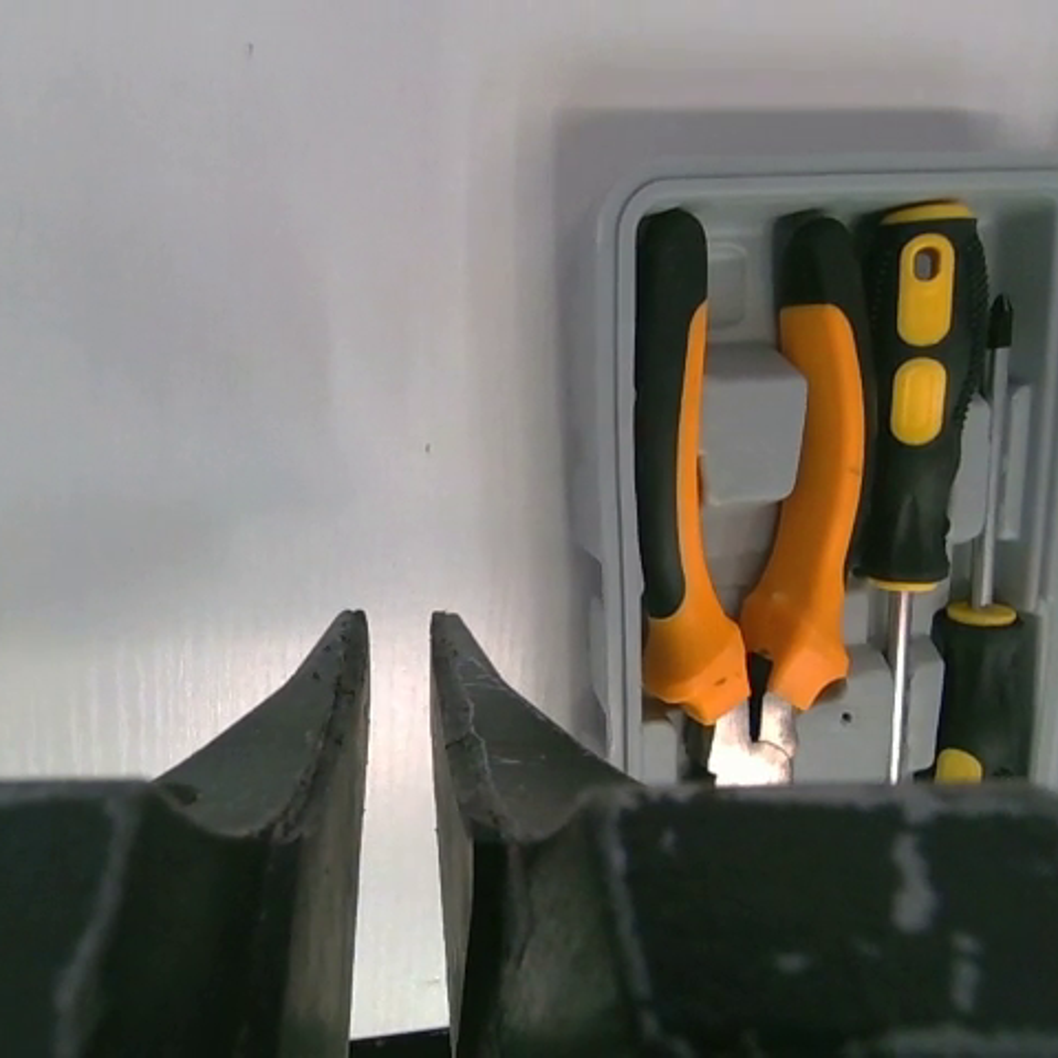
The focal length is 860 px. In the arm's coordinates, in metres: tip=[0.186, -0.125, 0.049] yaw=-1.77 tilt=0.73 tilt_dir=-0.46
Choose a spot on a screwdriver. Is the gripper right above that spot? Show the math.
Screwdriver: pixel (924, 254)
Where the gripper would land: (357, 583)
Gap right in the picture ≈ 0.121 m
Gap up in the picture ≈ 0.069 m
Picture right, in the arm's axes = (cos(yaw), sin(yaw)) = (cos(-1.77), sin(-1.77)) = (-0.198, -0.980)
Picture up, in the arm's axes = (-sin(yaw), cos(yaw)) = (0.980, -0.198)
Move = gap right × picture right + gap up × picture up = 0.121 × (-0.198, -0.980) + 0.069 × (0.980, -0.198) = (0.044, -0.132) m
Target = tip + move = (0.186, -0.125) + (0.044, -0.132) = (0.230, -0.257) m
Distance to move = √(0.044² + (-0.132)²) = 0.139 m
Lined up (within 0.02 m)? 0.139 ≥ 0.02, so no
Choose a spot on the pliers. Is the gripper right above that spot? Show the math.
Pliers: pixel (695, 644)
Where the gripper would land: (357, 583)
Gap right in the picture ≈ 0.069 m
Gap up in the picture ≈ -0.013 m
Picture right, in the arm's axes = (cos(yaw), sin(yaw)) = (cos(-1.77), sin(-1.77)) = (-0.198, -0.980)
Picture up, in the arm's axes = (-sin(yaw), cos(yaw)) = (0.980, -0.198)
Move = gap right × picture right + gap up × picture up = 0.069 × (-0.198, -0.980) + (-0.013) × (0.980, -0.198) = (-0.026, -0.065) m
Target = tip + move = (0.186, -0.125) + (-0.026, -0.065) = (0.160, -0.190) m
Distance to move = √((-0.026)² + (-0.065)²) = 0.070 m
Lined up (within 0.02 m)? 0.070 ≥ 0.02, so no
